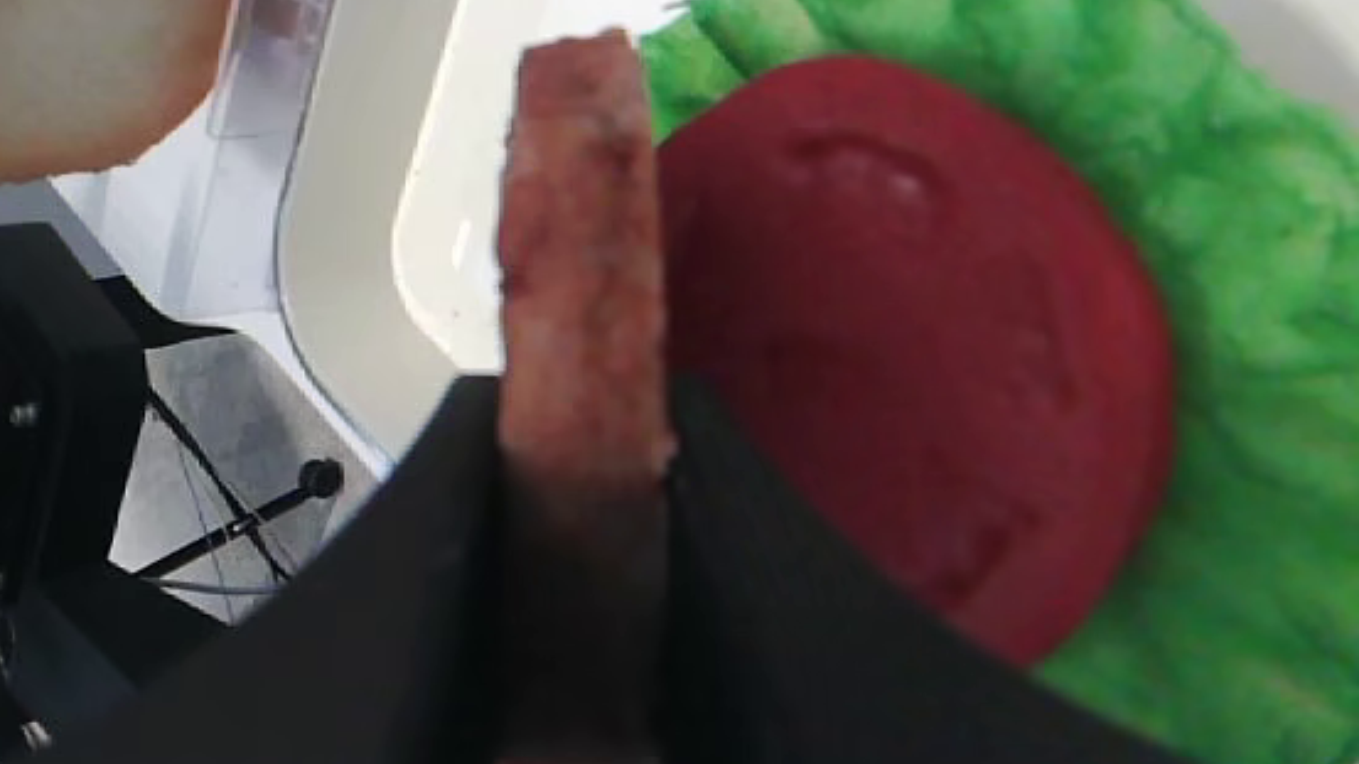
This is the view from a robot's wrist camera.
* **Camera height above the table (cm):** 16.7
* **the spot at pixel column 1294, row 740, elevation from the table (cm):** 2.5
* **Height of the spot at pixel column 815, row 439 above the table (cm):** 3.8
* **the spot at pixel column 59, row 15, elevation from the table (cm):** 5.6
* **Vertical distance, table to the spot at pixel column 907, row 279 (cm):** 3.7
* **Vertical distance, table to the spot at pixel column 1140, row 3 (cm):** 2.3
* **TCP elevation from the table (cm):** 8.3
